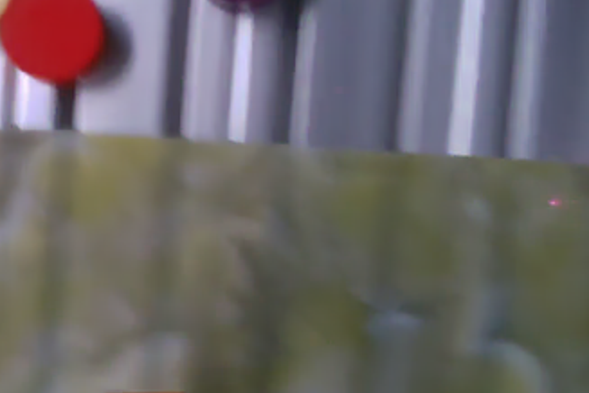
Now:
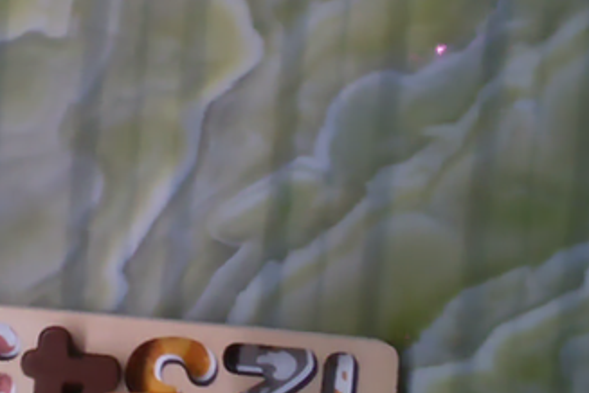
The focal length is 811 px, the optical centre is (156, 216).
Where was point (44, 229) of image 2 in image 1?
out of view
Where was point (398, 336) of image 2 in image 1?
out of view
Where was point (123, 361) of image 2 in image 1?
out of view
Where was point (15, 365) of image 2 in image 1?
out of view
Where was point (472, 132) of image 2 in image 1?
out of view
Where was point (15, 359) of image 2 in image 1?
out of view
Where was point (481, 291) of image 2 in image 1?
out of view
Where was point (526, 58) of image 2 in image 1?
out of view
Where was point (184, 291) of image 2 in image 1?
out of view
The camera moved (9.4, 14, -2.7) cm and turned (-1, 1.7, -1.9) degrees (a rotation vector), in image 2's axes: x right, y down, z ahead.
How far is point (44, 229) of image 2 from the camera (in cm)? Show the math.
Same point in image 1: out of view, so can't triangulate
Depth by eye ≈ 32.9 cm
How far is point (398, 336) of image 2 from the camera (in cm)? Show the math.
Same point in image 1: out of view, so can't triangulate
Depth by eye ≈ 33.0 cm
